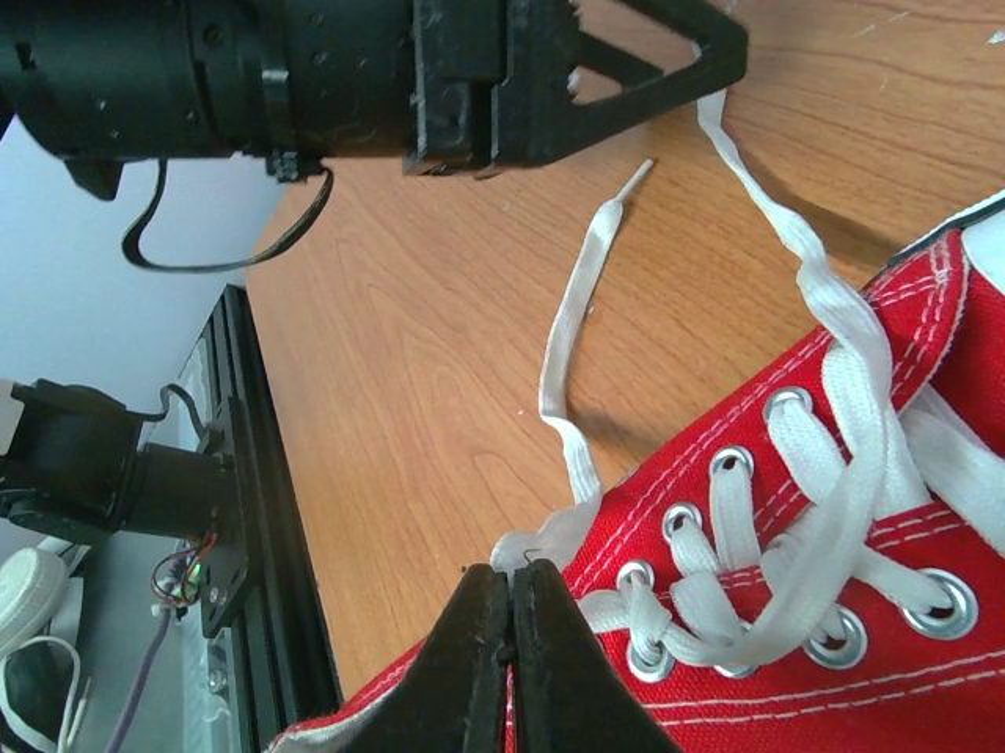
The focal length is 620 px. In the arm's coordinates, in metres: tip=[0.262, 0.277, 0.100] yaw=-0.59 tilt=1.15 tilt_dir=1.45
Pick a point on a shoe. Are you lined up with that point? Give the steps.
Shoe: at (782, 584)
Spot straight below the gripper: (642, 616)
Offset right in the image ≈ 0.026 m
Offset up in the image ≈ 0.004 m
Image right, in the arm's axes = (cos(yaw), sin(yaw)) = (cos(-0.59), sin(-0.59)) = (0.831, -0.556)
Image up, in the arm's axes = (-sin(yaw), cos(yaw)) = (0.556, 0.831)
Move = offset right · image right + offset up · image up = 0.026 · (0.831, -0.556) + 0.004 · (0.556, 0.831) = (0.024, -0.011) m
Goal = tip + move = (0.262, 0.277) + (0.024, -0.011) = (0.286, 0.266) m
Distance to move = √(0.024² + (-0.011)²) = 0.026 m
Lined up (within 0.02 m)? 0.026 ≥ 0.02, so no
